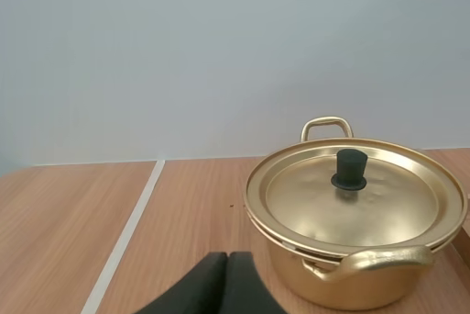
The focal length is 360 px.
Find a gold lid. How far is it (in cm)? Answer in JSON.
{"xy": [410, 203], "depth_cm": 27.1}
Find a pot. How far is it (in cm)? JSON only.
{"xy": [354, 214], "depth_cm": 25.7}
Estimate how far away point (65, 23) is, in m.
0.398
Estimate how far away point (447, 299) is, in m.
0.282
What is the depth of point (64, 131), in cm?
46.8
